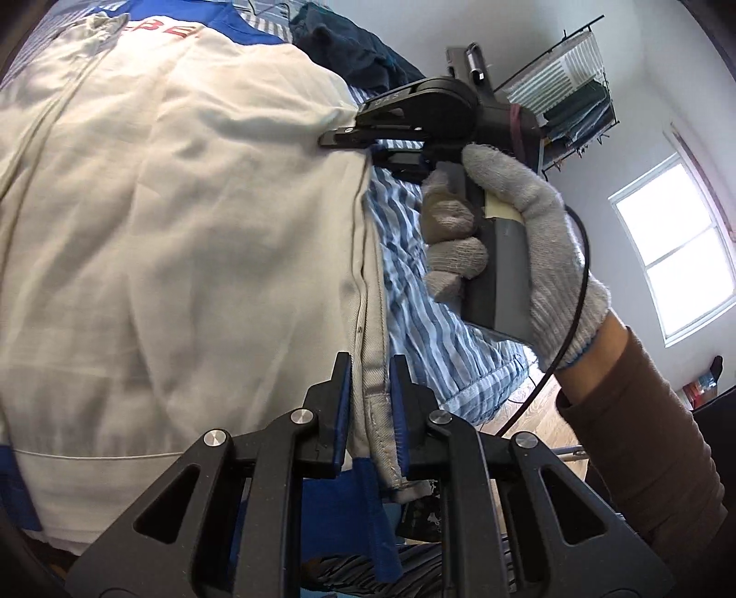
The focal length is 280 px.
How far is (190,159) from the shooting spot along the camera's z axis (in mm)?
129

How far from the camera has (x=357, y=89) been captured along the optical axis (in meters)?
0.385

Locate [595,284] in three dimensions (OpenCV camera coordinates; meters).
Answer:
(0.134, -0.003, 0.127)

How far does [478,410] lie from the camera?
246 millimetres

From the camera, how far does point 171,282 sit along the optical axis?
0.343 ft

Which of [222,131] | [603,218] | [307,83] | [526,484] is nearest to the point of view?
[526,484]

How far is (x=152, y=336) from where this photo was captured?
3.66 inches

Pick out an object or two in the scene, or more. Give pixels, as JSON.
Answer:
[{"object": "grey knitted work glove", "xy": [555, 259]}]

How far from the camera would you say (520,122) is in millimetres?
126

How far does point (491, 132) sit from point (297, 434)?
179 mm

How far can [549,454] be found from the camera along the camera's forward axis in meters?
0.056

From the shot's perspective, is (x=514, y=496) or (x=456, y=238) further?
(x=456, y=238)

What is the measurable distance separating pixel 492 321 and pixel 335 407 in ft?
0.316

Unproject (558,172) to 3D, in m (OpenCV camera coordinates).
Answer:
(2.083, -1.302, 2.392)

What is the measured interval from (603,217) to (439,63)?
2.239 m

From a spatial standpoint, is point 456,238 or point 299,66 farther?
point 299,66

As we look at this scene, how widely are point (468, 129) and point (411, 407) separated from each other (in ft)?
0.526

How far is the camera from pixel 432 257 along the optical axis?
0.537ft
